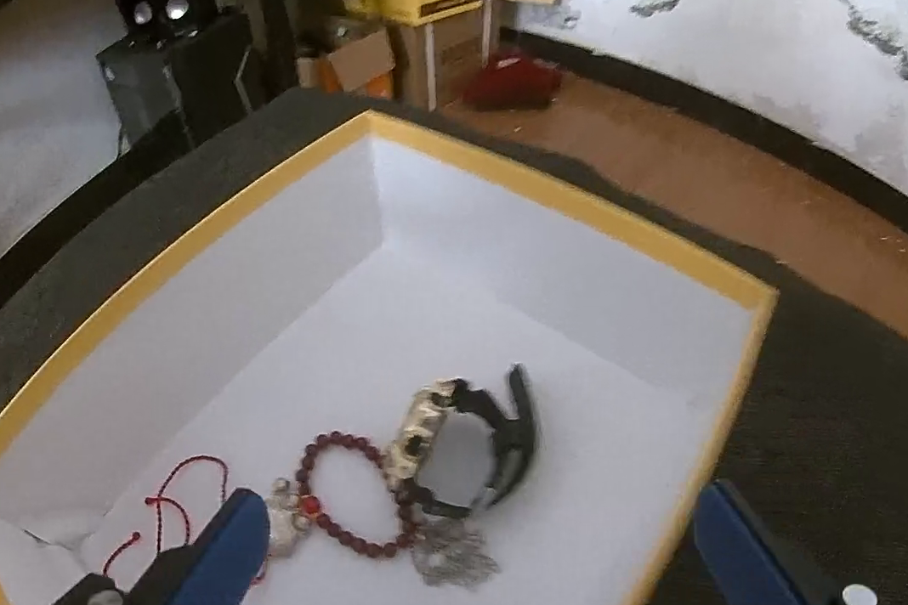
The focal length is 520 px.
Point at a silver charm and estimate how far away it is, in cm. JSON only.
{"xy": [446, 553], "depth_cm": 23.8}
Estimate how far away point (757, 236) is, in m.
1.069
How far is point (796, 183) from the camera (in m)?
1.206
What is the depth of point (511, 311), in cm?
32.2
